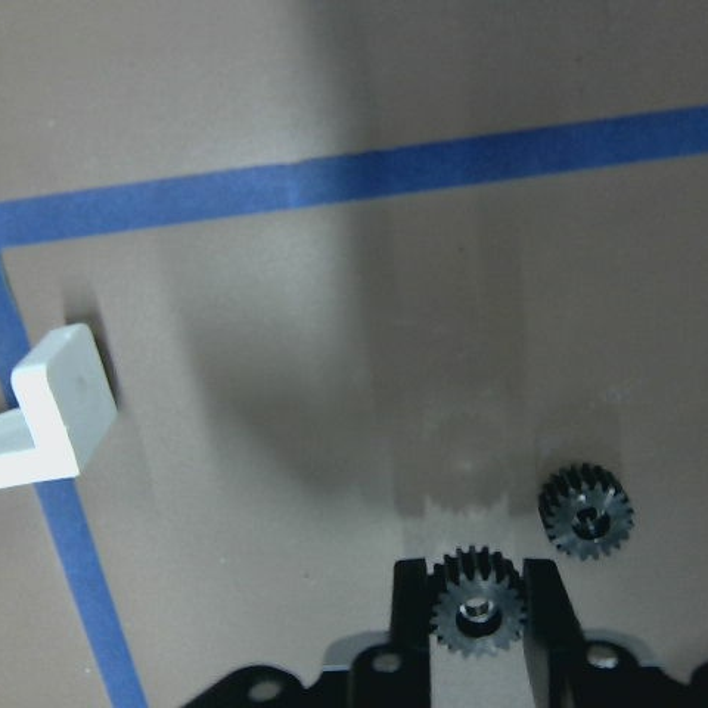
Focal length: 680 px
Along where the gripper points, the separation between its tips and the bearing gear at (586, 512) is 1.1cm.
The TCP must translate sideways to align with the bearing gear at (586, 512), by 2.8cm right.
